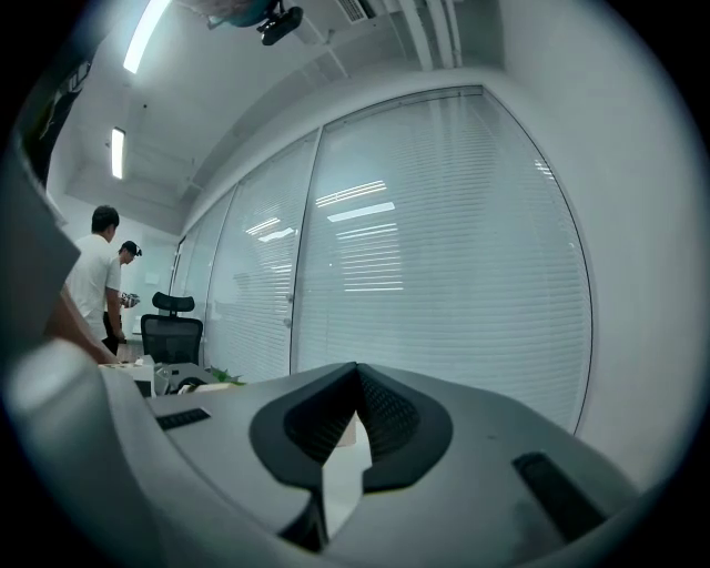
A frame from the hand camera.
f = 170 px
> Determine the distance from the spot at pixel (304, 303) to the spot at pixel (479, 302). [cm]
65.2 cm.
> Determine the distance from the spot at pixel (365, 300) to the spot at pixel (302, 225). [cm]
49.9 cm.
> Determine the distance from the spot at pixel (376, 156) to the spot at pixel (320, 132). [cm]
59.2 cm.
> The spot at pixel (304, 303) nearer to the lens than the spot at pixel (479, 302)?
No.
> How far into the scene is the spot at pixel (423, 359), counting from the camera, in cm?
47.4 cm.
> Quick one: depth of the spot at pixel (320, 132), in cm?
91.6 cm.
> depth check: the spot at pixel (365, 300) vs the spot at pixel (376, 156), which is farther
The spot at pixel (376, 156).
